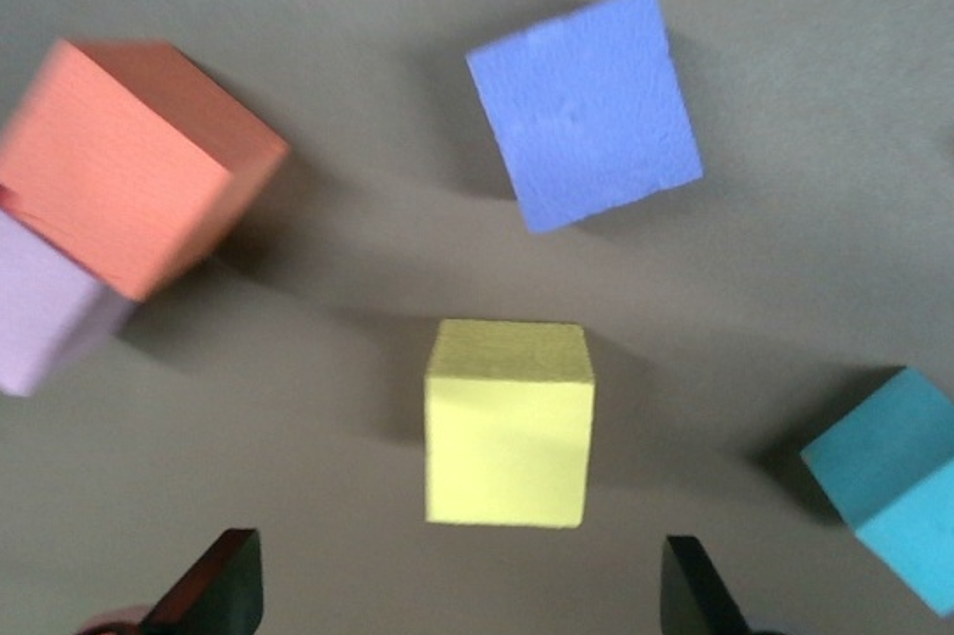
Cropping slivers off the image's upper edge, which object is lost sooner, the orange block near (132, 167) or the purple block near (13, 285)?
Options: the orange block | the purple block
the orange block
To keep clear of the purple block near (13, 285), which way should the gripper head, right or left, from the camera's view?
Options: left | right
right
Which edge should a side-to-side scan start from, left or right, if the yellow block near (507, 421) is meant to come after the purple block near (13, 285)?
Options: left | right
left
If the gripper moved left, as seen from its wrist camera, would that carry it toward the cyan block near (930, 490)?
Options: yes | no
no
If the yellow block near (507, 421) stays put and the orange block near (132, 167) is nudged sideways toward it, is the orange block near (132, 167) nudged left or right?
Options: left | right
right
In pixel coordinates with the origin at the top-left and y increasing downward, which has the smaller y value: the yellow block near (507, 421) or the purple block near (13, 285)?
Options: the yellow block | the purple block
the purple block
